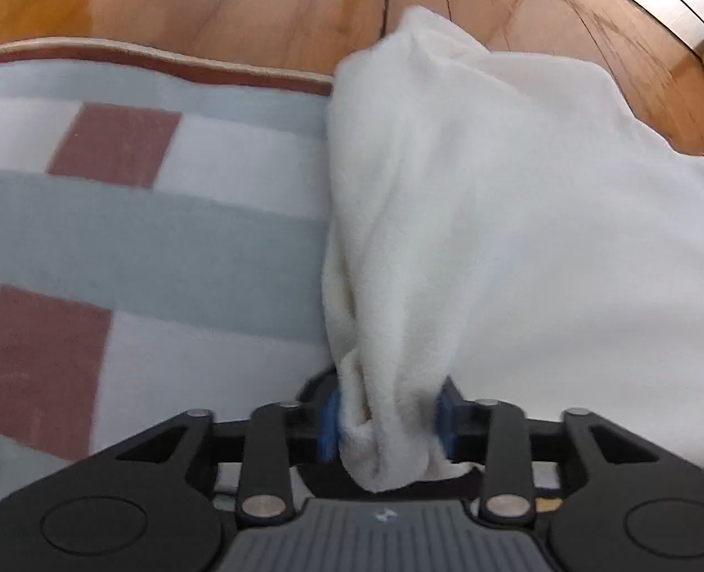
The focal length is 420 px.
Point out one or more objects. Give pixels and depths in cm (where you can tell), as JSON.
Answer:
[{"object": "white fleece garment", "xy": [517, 234]}, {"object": "checked rug", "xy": [127, 234], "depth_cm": 17.5}]

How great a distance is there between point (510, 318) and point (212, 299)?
0.127 metres

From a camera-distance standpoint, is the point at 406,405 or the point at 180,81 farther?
the point at 180,81

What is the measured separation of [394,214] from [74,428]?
0.525 ft

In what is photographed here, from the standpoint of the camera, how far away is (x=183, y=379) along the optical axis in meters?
0.161

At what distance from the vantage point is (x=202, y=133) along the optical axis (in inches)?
8.05

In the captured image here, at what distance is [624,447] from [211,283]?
0.547 ft

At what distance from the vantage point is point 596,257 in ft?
0.583

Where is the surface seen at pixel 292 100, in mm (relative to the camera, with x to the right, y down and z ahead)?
(-37, -110, 228)

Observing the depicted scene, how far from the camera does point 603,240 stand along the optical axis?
0.182 meters

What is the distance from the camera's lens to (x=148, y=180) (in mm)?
187

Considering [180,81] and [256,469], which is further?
[180,81]

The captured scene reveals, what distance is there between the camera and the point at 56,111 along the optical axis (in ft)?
0.609

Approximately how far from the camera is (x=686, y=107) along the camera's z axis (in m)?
0.544

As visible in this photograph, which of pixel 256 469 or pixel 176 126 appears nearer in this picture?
pixel 256 469

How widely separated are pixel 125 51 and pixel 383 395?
0.858 feet

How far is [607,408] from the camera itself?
0.520 ft

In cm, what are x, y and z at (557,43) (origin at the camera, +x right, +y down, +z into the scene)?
(24.9, -30.7, 40.6)
